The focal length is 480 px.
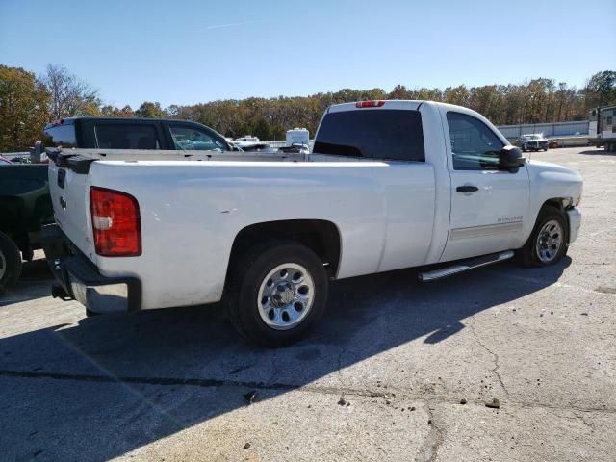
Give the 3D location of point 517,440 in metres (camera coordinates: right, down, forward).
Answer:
(1.17, 1.17, 2.67)

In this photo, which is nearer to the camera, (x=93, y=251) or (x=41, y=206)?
(x=93, y=251)

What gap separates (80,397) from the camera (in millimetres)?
3168

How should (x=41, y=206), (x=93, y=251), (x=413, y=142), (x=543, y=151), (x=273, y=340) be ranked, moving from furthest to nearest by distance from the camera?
(x=543, y=151) → (x=41, y=206) → (x=413, y=142) → (x=273, y=340) → (x=93, y=251)

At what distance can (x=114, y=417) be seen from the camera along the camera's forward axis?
2916mm

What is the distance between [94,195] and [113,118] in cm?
445

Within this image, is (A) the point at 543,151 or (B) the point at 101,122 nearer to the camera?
(B) the point at 101,122

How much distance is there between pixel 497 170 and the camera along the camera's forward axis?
5.08m

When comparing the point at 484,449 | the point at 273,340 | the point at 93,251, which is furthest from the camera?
the point at 273,340

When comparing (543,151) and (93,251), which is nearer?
(93,251)

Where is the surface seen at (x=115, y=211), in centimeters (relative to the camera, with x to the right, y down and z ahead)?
(-119, -12, 295)

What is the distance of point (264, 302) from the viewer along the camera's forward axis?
3709mm

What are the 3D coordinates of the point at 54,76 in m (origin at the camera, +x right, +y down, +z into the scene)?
(-23.88, -14.54, 44.78)

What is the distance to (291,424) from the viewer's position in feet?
9.29

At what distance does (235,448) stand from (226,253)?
1286 mm

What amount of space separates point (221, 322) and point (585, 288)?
13.0 ft

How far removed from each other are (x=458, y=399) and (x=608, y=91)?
91256 millimetres

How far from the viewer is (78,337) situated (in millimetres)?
4207

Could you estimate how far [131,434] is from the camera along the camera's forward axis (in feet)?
8.98

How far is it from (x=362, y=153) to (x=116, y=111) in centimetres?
7699

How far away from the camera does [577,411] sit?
2941mm

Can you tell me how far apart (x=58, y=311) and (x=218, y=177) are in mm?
2874

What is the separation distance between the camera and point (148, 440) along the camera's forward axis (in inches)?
106
